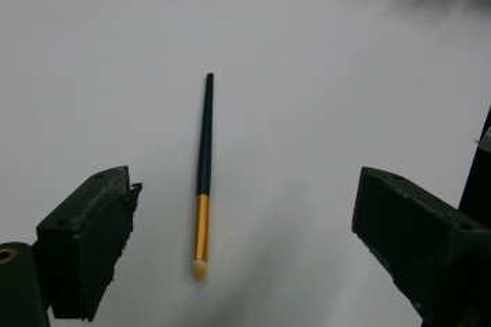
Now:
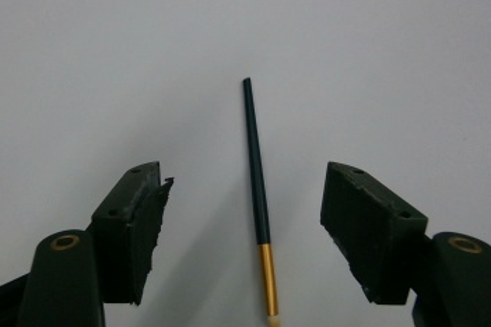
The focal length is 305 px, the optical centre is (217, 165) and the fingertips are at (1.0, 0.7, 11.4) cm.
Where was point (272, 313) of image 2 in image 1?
[199, 257]
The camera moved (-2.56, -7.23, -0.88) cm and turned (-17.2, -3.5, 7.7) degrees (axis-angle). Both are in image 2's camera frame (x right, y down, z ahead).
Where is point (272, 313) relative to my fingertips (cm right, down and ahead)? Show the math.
Match in image 1: (199, 257)
Lens distortion: small
Without the rotation = (199, 257) rotated by (17.2, 3.5, -7.7) degrees = (224, 163)
Disparity in y = 163 - 313 = -150 px
Pixels from centre = 163 - 165 = -2 px
Depth = (focal length · move down - pixels from centre · move ahead) / disparity = (305 · (-7.23) - (-2) · (-0.88)) / (-150) = (-2205.15 - 1.76) / (-150) = -2206.91 / (-150) = 14.7 cm
Right of the camera = (x - centre x) · depth / focal length = (272 - 217) · 14.7 / 305 = 2.7 cm
Down from the camera = (y - centre y) · depth / focal length = (313 - 165) · 14.7 / 305 = 7.1 cm
From the fingertips = (right, down, depth) - fingertips = (2.7, 7.1, 14.7) - (1.0, 0.7, 11.4) = (1.7, 6.4, 3.3) cm
Would closing now pinch that exact spot? no
